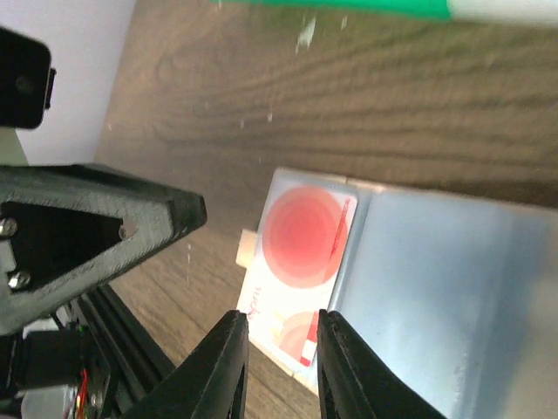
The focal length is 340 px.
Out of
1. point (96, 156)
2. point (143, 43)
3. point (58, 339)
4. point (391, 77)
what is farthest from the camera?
point (96, 156)

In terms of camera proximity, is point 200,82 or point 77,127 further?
point 77,127

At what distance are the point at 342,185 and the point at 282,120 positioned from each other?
0.256 feet

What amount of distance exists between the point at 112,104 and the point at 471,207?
23.88 inches

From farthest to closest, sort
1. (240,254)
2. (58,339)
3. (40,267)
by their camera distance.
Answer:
(58,339)
(240,254)
(40,267)

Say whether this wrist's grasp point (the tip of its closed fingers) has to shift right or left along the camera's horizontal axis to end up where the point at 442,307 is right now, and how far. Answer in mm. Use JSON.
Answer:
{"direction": "right", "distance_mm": 59}

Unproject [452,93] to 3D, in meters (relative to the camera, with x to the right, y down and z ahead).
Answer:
(0.075, -0.049, 0.143)

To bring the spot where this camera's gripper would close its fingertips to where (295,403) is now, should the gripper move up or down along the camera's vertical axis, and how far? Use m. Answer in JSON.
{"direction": "down", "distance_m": 0.066}

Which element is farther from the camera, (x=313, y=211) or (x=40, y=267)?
(x=313, y=211)

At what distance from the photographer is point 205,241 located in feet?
0.88

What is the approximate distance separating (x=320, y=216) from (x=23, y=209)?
0.13m

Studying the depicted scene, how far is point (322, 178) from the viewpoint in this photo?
187mm

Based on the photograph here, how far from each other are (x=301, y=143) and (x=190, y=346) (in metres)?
0.17

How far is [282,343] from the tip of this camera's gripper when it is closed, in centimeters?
8.8

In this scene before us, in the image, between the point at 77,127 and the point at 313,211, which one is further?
the point at 77,127

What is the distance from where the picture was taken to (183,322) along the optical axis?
270 mm

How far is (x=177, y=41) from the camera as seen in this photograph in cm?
40.3

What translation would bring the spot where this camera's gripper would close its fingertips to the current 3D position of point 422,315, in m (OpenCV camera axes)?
(0.054, 0.006, 0.033)

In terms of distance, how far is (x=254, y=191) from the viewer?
23.3cm

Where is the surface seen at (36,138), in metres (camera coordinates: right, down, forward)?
(-0.422, -0.124, 0.588)

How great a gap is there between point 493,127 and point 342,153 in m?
0.07

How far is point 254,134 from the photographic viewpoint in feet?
0.81

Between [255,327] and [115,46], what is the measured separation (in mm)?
658

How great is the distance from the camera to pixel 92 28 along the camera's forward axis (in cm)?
61.6

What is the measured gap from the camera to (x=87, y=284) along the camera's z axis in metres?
0.13

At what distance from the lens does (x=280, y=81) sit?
236 millimetres

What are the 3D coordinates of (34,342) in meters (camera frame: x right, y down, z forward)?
(-0.260, 0.142, 0.360)
